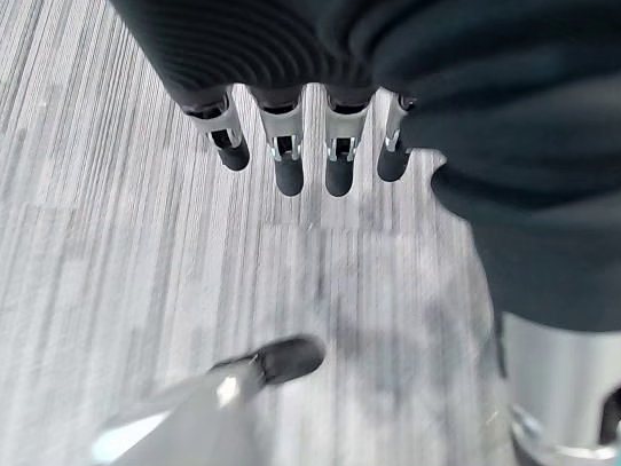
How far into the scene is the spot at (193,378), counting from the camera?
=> approximately 49.6 centimeters
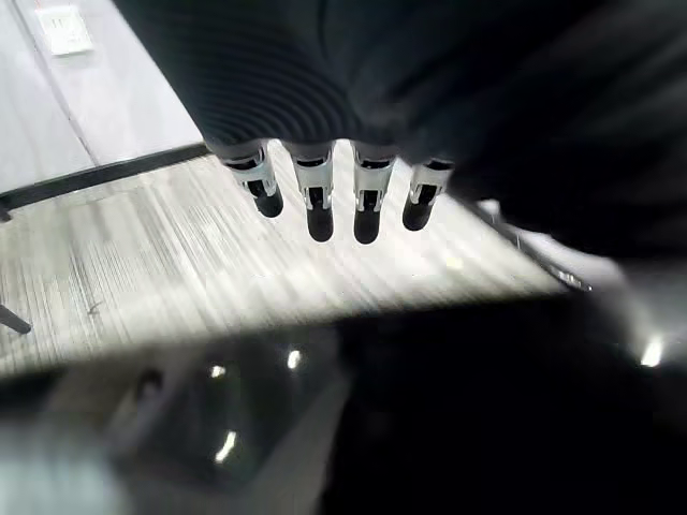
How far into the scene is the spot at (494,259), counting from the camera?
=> approximately 74.0 centimeters
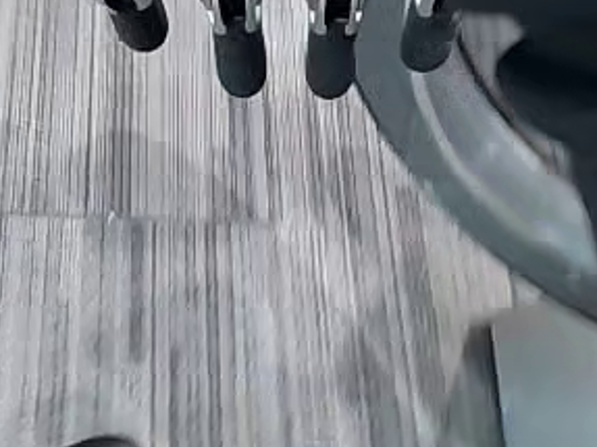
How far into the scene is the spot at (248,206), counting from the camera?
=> approximately 56.1 centimeters
